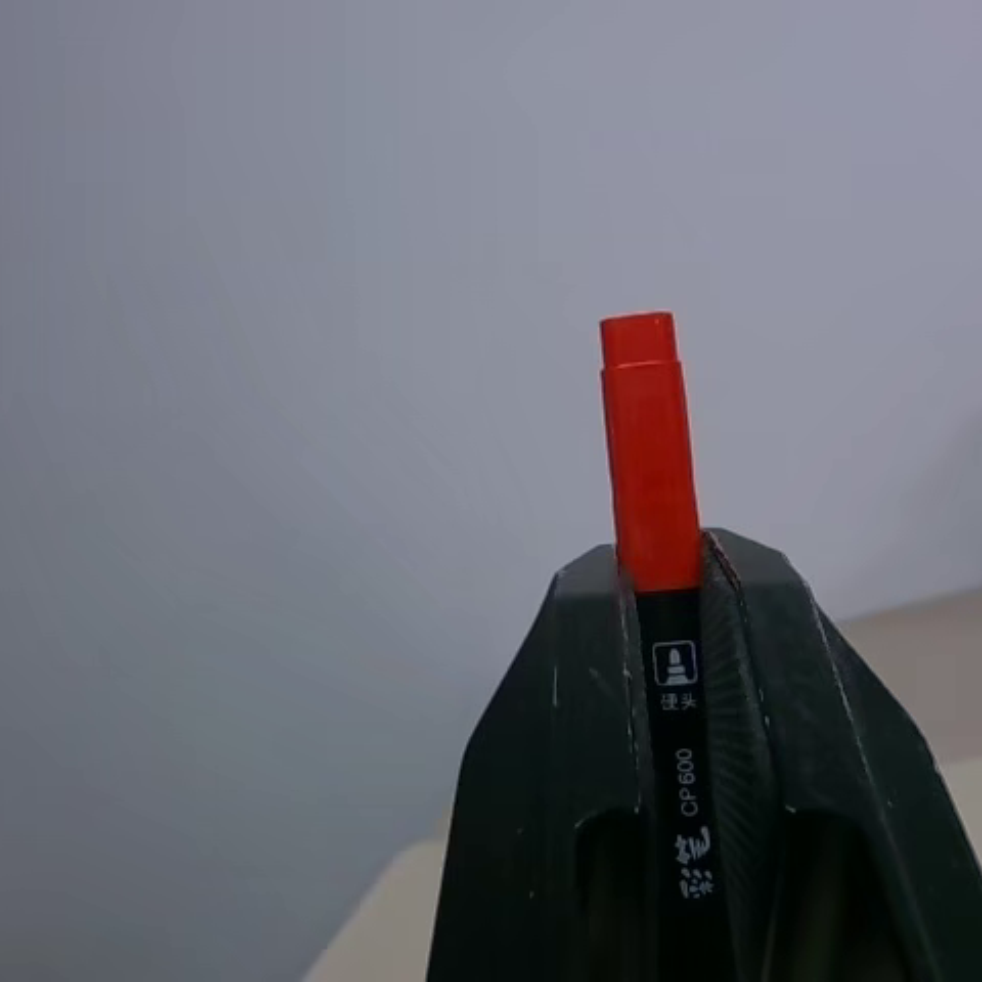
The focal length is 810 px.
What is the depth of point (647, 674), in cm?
8.6
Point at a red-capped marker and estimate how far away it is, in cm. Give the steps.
Location: (647, 440)
Endpoints: (634, 317), (664, 589)
Apparent size = sqrt((664 - 634)^2 + (589 - 317)^2) = 274 px
Physical size: about 3.4 cm
Distance from the camera = focal length * physical size / apparent size = 810 * 3.4 / 274 = 10.1 cm
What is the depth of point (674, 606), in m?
0.089
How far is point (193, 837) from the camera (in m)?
0.838
